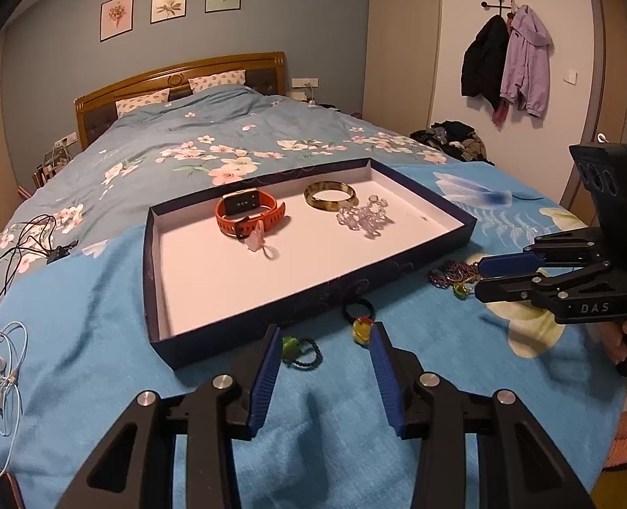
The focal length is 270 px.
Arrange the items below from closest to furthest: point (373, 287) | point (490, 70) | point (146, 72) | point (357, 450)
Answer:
point (357, 450) < point (373, 287) < point (490, 70) < point (146, 72)

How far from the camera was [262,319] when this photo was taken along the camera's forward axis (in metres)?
0.16

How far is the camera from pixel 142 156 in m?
0.64

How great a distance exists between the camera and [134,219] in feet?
1.29

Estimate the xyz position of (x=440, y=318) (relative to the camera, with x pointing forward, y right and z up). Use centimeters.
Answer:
(17.9, 9.5, -4.8)

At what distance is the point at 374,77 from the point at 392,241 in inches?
100.59

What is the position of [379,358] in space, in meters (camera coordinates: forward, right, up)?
(0.100, 0.026, -0.042)

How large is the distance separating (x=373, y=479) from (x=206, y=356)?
0.401 feet

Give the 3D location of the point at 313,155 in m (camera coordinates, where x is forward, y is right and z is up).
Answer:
(0.681, -0.002, 0.267)

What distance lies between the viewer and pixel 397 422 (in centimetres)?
6.4

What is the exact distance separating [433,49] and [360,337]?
2.21 m

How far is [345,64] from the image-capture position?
6.771 feet

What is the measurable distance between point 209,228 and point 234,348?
150mm

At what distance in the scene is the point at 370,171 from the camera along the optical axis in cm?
36.4

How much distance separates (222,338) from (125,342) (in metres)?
0.09

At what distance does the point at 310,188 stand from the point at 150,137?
0.88m

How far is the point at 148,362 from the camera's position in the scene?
144 millimetres

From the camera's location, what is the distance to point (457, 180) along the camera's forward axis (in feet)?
1.28

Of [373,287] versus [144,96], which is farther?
[144,96]

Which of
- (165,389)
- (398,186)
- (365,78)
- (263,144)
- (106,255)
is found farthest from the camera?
(365,78)

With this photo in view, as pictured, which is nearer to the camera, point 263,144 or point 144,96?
point 263,144

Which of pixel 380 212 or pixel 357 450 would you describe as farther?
pixel 380 212

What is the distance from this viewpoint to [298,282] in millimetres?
208
